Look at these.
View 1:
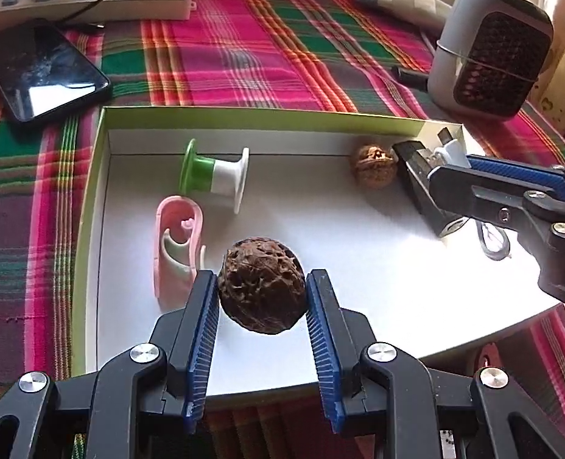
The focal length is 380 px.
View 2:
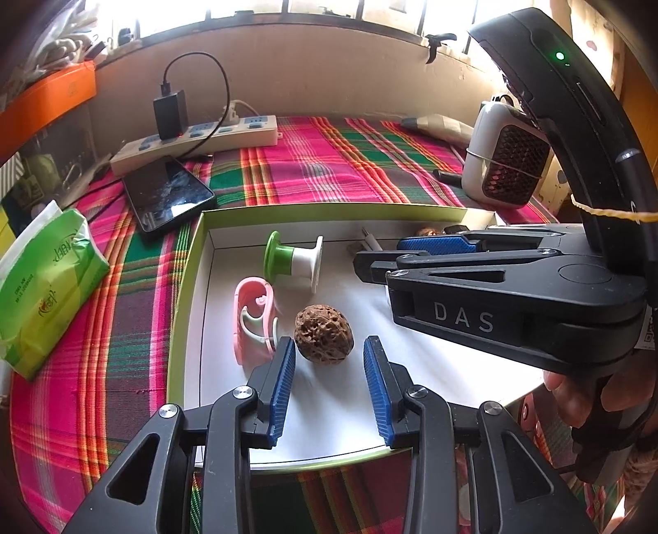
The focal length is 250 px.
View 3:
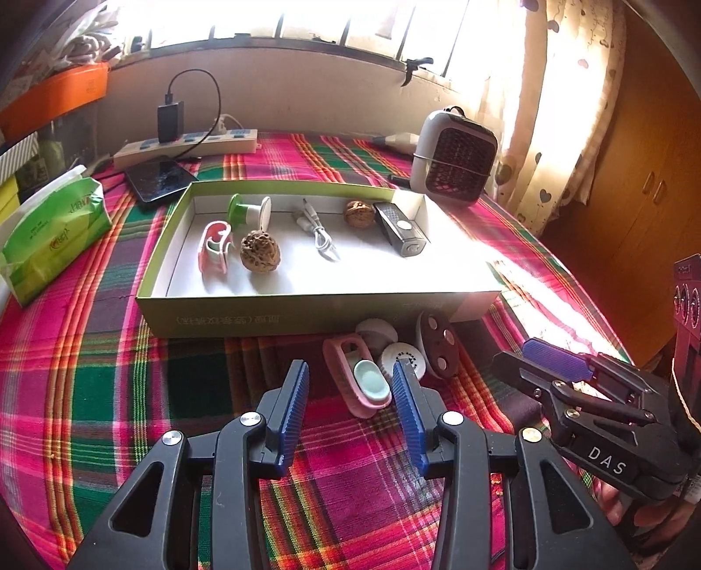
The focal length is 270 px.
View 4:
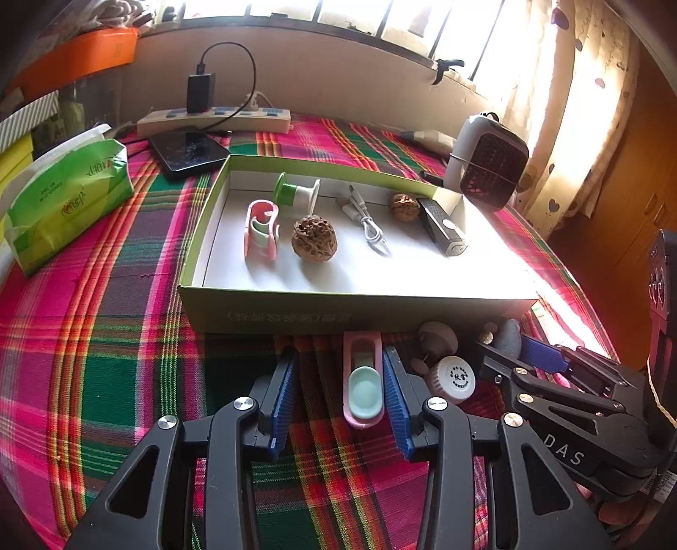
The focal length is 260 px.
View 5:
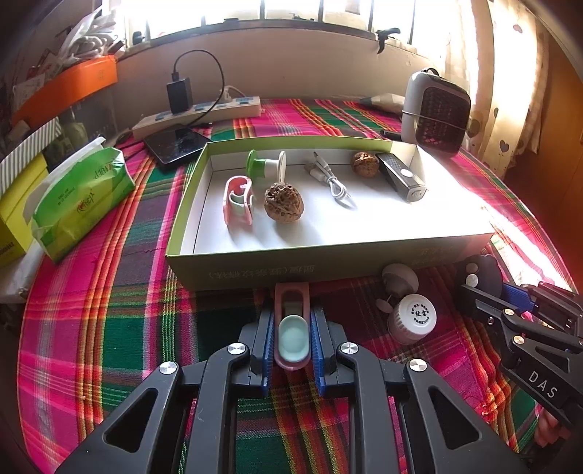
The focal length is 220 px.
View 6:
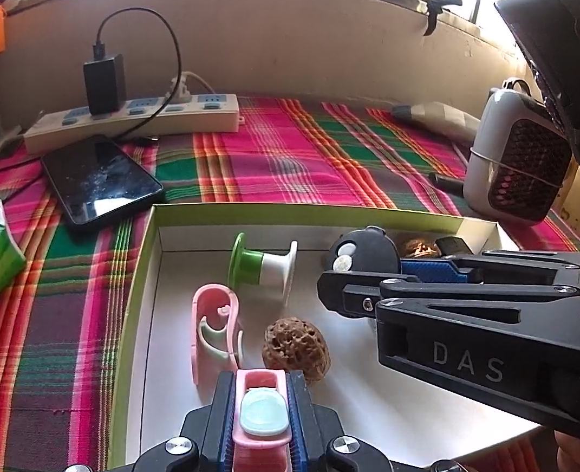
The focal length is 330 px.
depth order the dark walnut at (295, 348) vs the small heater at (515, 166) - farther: the small heater
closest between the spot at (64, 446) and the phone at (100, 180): the spot at (64, 446)
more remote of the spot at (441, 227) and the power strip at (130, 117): the power strip at (130, 117)
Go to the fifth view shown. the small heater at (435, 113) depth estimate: 23 cm
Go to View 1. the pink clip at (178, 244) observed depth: 16 cm
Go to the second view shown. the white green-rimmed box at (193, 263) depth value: 13 cm
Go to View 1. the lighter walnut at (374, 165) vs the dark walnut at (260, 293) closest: the dark walnut
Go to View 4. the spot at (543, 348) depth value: 14 cm
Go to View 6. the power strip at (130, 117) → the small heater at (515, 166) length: 39 cm
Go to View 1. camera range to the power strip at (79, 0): 27 cm
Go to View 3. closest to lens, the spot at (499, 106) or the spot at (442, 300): the spot at (442, 300)
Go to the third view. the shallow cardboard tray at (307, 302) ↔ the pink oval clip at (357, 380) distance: 5 cm
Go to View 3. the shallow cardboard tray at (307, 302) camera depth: 14 cm
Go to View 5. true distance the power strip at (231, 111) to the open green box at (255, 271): 34 cm
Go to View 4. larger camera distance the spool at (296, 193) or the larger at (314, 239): the spool
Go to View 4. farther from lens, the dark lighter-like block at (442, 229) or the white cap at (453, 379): the dark lighter-like block
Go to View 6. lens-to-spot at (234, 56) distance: 45 cm
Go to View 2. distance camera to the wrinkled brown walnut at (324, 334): 11 cm
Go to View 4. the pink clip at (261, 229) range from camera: 17 cm
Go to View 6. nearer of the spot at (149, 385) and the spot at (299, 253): the spot at (149, 385)
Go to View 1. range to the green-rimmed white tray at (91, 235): 15 cm
